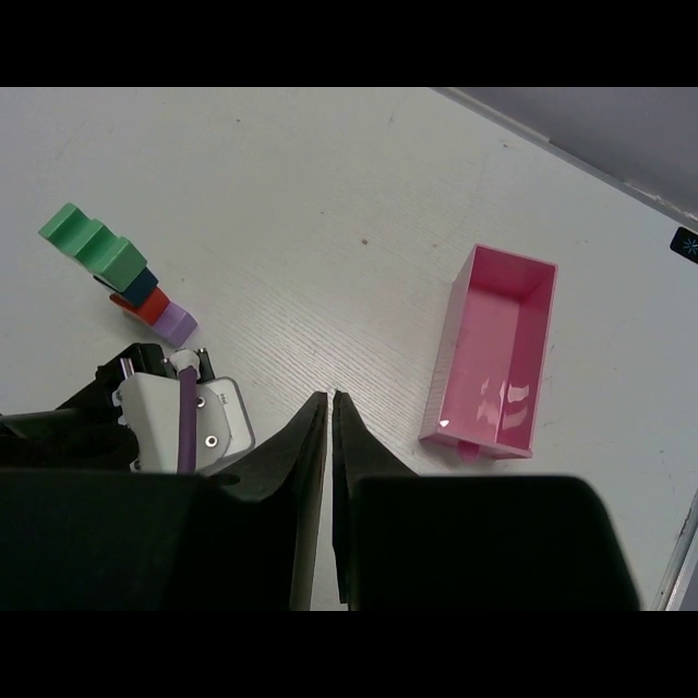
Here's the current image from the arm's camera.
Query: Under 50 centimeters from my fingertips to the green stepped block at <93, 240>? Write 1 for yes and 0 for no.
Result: 1
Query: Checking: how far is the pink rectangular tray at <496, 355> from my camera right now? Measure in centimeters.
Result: About 41.3 centimeters
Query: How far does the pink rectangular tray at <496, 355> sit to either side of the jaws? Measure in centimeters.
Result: Right 14.8 centimeters
